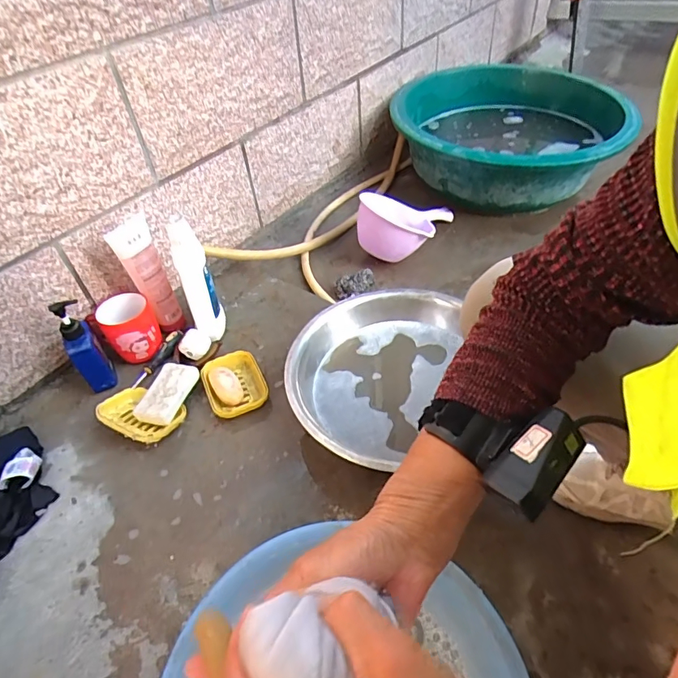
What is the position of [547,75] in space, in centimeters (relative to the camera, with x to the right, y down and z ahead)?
(58.7, -74.3, 130.5)

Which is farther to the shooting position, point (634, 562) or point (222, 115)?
point (222, 115)

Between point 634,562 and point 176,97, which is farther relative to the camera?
point 176,97

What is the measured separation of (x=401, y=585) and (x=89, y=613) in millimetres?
460

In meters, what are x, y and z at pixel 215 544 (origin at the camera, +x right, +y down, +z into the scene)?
(-0.158, 0.262, 0.590)

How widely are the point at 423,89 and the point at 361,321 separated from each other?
2.725 feet

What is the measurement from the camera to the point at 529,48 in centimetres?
190.1

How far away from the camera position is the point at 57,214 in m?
0.698

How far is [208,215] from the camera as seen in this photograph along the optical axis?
36.14 inches

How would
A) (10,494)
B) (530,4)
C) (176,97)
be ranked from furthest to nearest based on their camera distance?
(530,4)
(176,97)
(10,494)

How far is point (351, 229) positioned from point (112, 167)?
1.812 ft

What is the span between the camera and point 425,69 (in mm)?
1343

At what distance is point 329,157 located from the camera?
3.769ft

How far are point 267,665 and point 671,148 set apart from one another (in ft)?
0.926

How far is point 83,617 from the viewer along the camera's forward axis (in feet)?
1.772

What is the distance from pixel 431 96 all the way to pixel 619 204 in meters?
1.183

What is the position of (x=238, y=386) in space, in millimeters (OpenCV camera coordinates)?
(-164, 77, 750)

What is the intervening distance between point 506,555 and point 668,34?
8.184ft

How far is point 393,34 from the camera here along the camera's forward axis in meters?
1.163

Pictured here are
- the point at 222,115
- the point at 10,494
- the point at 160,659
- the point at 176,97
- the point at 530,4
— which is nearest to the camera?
the point at 160,659

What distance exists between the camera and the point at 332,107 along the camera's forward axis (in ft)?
3.569

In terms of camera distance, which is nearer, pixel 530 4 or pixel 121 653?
pixel 121 653

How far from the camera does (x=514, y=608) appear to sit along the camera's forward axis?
51.5cm
